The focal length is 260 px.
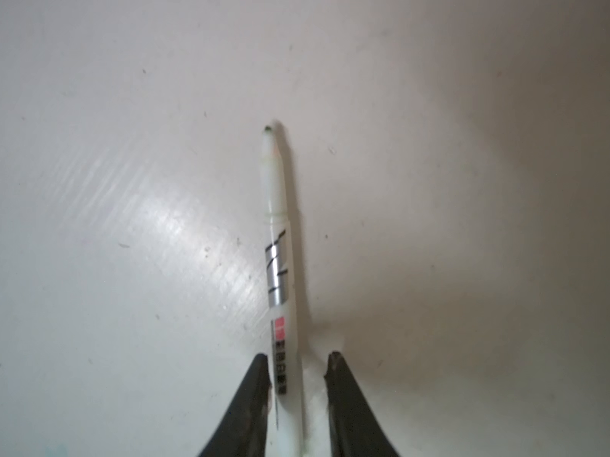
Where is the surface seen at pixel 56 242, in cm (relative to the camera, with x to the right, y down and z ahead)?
(-10.4, 0.5, 10.4)

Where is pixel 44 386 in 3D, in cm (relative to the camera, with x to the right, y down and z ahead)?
(-12.2, 6.9, 11.8)

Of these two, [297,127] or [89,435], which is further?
[89,435]

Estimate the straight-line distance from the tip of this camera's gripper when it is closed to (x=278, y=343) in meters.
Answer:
0.010

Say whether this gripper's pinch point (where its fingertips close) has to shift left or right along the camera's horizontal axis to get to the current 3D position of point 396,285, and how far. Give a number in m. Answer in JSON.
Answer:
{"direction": "right", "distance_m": 0.038}

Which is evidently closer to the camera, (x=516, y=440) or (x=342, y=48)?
(x=342, y=48)

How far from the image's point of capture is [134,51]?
0.288 ft

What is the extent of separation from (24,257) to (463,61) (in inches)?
7.22

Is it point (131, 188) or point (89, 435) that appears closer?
point (131, 188)

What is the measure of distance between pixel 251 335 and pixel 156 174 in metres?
0.071

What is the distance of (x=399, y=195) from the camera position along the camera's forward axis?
0.303ft

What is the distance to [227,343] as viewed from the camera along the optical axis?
0.353 feet

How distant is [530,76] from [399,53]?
4.2 cm

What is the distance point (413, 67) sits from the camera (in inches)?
3.33

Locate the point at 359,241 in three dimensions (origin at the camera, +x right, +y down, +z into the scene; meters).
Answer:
(0.020, 0.004, 0.097)

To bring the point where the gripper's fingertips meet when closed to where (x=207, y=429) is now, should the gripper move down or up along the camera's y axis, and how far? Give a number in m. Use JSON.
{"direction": "down", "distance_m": 0.036}

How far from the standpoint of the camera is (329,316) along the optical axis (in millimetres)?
104

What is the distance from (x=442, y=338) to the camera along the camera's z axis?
0.102 m

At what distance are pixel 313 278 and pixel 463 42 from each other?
9.0 centimetres

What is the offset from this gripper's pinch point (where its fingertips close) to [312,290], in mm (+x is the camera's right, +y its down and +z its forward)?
(7, -25, 6)

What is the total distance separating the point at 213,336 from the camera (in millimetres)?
107

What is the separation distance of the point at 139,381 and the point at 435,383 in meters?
0.126

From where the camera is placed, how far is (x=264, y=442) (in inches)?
3.46

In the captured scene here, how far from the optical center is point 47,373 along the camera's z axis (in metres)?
0.116

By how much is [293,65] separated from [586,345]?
142 mm
